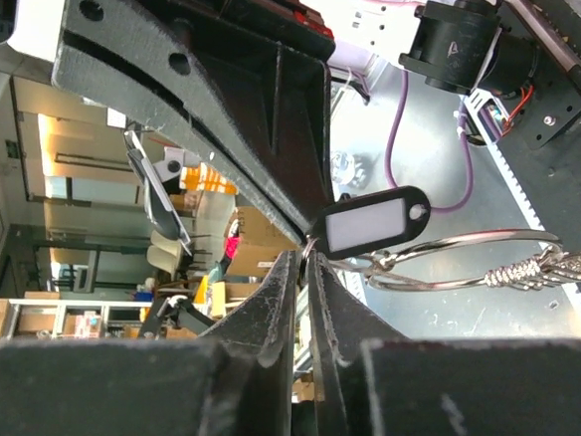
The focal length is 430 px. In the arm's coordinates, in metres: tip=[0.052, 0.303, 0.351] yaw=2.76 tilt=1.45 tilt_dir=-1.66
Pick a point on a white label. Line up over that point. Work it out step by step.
White label: at (372, 222)
Spot straight below the gripper: (376, 268)
Offset right in the image ≈ 0.013 m
Offset up in the image ≈ 0.013 m
Image right, in the arm's axes = (cos(yaw), sin(yaw)) = (cos(2.76), sin(2.76)) = (-0.928, 0.372)
Image up, in the arm's axes = (-sin(yaw), cos(yaw)) = (-0.372, -0.928)
Move = offset right × image right + offset up × image up = 0.013 × (-0.928, 0.372) + 0.013 × (-0.372, -0.928) = (-0.017, -0.007) m
Goal = tip + move = (0.052, 0.303) + (-0.017, -0.007) = (0.035, 0.296) m
Distance to move = √((-0.017)² + (-0.007)²) = 0.018 m
Already lined up (within 0.02 m)? 0.018 < 0.02, so yes
